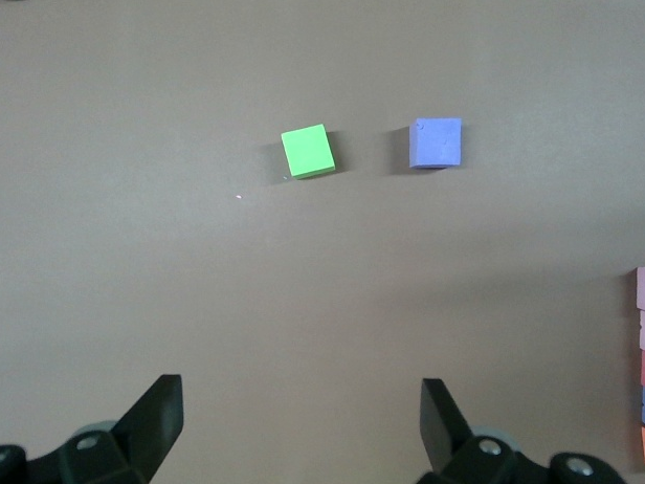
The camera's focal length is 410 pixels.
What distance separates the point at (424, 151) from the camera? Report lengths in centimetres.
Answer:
I'd estimate 55 centimetres.
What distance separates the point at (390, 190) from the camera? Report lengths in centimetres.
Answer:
I'd estimate 62 centimetres.
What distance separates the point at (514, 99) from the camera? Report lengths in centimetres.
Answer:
I'd estimate 60 centimetres.
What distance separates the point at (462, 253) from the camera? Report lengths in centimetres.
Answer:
I'd estimate 62 centimetres.
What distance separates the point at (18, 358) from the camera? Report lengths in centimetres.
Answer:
I'd estimate 66 centimetres.
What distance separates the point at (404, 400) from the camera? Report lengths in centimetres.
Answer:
I'd estimate 64 centimetres.
